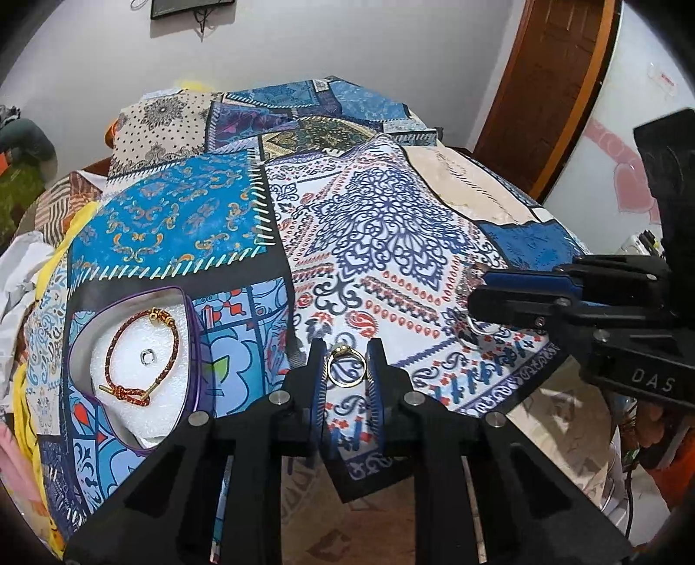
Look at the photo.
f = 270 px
the surface at x=477, y=249 camera range: 18.9 cm
the surface at x=385, y=360 vs the surface at x=424, y=177 nearer: the surface at x=385, y=360
distance camera to the surface at x=140, y=360: 11.5 cm
how much farther the surface at x=223, y=206 is than the surface at x=245, y=404: 9.3 cm
camera-to-surface at x=258, y=318 distance: 17.1 cm
